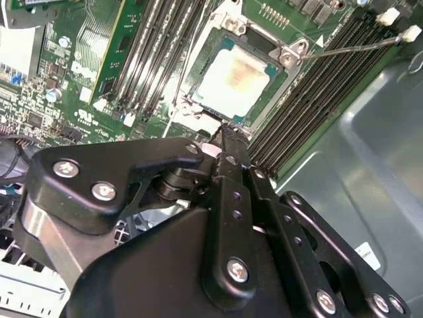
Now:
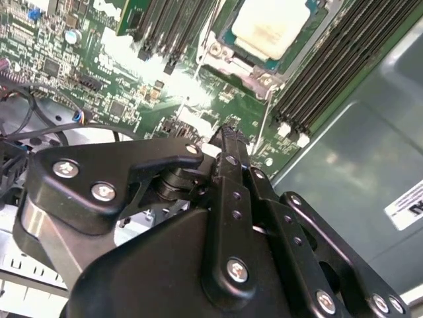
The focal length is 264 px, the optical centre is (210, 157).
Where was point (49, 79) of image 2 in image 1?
[33, 129]
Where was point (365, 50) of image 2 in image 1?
[324, 107]
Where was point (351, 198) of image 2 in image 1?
hidden
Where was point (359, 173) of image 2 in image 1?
hidden
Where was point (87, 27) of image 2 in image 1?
[66, 86]
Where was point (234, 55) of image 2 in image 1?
[202, 112]
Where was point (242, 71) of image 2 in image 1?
[210, 125]
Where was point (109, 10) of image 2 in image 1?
[85, 72]
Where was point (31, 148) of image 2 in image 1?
[19, 187]
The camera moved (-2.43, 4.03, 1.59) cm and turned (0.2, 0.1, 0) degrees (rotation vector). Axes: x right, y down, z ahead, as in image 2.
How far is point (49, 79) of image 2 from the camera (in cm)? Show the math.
Match in image 1: (33, 129)
Lens distortion: small
Corrected for the turn = (33, 129) rotated by (-0.2, -0.1, 0) degrees = (32, 130)
Parallax in y = 130 - 79 = 51 px
Pixels from centre = 130 - 157 = -27 px
Depth = (focal length × move down - pixels from centre × move ahead) / parallax = (264 × 4.03 - (-27) × 1.59) / 51 = (1063.92 - (-42.93)) / 51 = 1106.85 / 51 = 21.7 cm
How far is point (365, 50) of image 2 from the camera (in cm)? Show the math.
Match in image 1: (324, 107)
Lens distortion: small
Corrected for the turn = (324, 107) rotated by (-0.2, -0.1, 0) degrees = (323, 108)
Parallax in y = 108 - 50 = 58 px
Pixels from centre = 108 - 157 = -49 px
Depth = (focal length × move down - pixels from centre × move ahead) / parallax = (264 × 4.03 - (-49) × 1.59) / 58 = (1063.92 - (-77.91)) / 58 = 1141.83 / 58 = 19.7 cm
